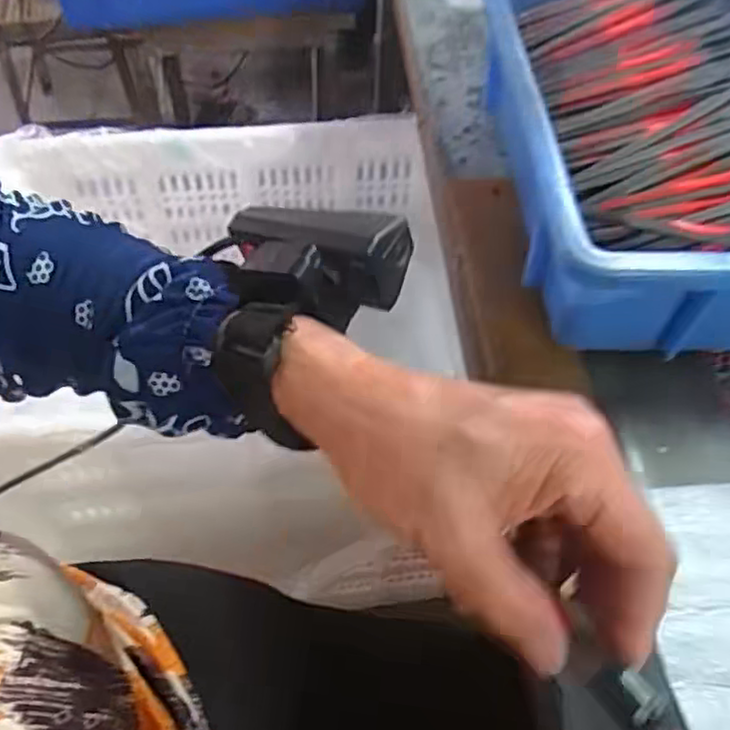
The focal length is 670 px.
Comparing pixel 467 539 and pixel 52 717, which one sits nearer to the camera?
pixel 467 539

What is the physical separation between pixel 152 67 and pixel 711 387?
56.97 inches

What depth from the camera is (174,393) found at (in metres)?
0.26

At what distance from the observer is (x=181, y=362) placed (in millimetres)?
251

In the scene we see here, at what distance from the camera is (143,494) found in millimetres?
570

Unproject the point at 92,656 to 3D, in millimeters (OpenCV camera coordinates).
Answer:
(-120, 128, 288)

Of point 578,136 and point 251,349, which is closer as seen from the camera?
point 251,349

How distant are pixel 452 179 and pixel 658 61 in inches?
5.45

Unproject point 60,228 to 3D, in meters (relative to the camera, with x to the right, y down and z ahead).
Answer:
(-0.134, -0.060, 0.293)

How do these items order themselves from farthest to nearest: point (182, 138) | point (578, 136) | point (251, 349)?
1. point (182, 138)
2. point (578, 136)
3. point (251, 349)

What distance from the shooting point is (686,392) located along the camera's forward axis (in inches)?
13.79

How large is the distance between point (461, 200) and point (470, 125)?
0.238ft

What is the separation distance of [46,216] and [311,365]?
158mm

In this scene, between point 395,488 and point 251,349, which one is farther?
point 251,349

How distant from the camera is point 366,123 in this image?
27.24 inches

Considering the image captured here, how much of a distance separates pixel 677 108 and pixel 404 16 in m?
0.33

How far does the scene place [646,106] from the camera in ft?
1.21

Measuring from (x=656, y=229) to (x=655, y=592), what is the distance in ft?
0.61

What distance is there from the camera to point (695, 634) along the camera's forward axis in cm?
26.8

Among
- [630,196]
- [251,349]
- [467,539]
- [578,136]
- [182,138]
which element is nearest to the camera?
[467,539]

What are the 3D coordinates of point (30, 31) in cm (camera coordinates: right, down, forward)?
(-62.8, -62.4, 125.6)

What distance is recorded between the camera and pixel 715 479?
31.8cm

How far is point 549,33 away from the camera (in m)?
0.44
